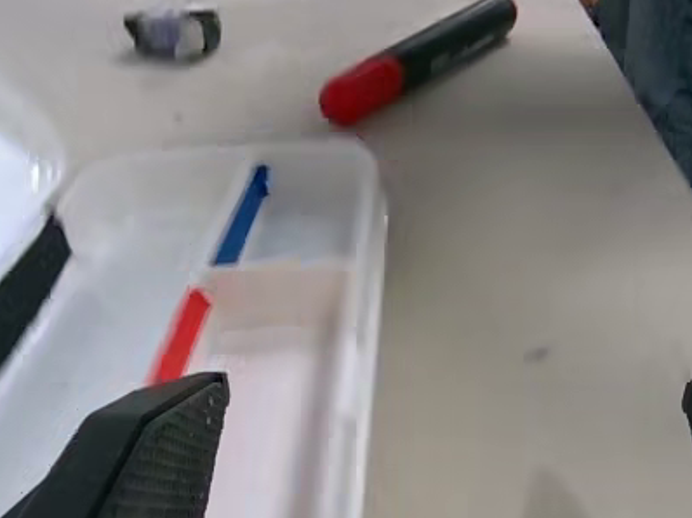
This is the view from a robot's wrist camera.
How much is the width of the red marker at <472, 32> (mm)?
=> approx. 17 mm
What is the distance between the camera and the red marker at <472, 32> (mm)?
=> approx. 279 mm
